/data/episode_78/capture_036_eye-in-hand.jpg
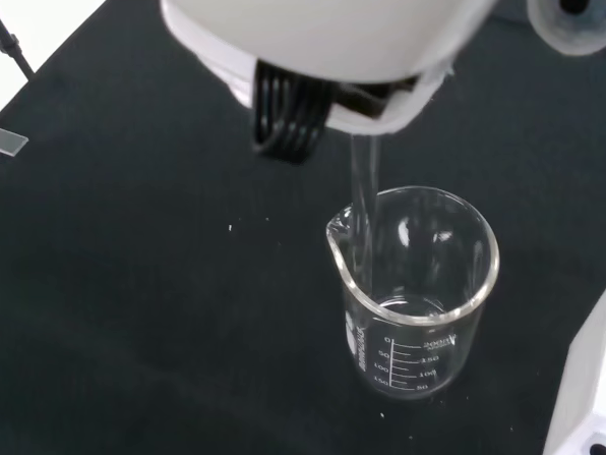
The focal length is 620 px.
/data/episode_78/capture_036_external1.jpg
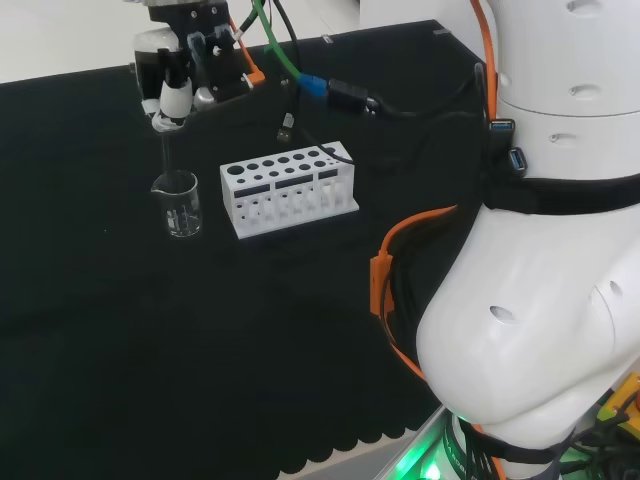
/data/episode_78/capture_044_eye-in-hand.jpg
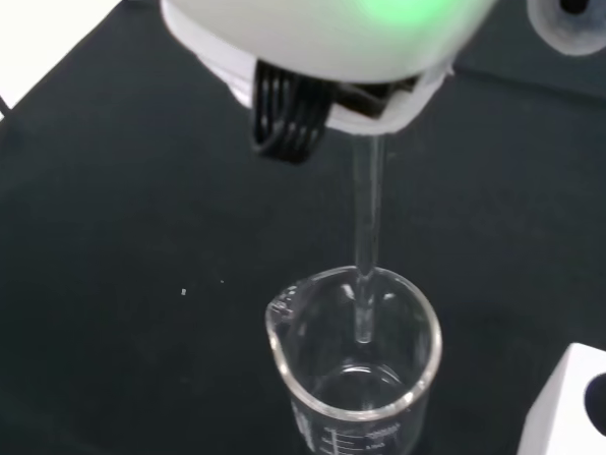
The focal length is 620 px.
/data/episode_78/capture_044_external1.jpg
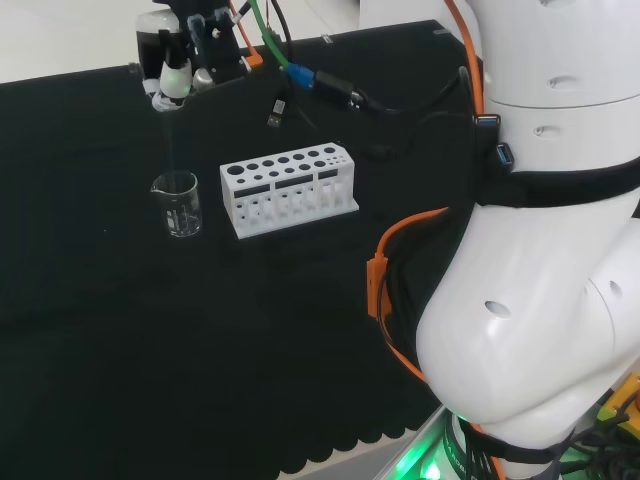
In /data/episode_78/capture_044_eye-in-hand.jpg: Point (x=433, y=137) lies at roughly 447 millimetres from the camera.
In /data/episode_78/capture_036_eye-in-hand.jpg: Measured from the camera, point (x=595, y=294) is 349 millimetres away.
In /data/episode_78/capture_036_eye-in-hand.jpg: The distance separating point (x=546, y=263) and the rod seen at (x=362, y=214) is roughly 143 millimetres.
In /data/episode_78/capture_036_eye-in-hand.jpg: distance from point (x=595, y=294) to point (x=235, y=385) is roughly 207 millimetres
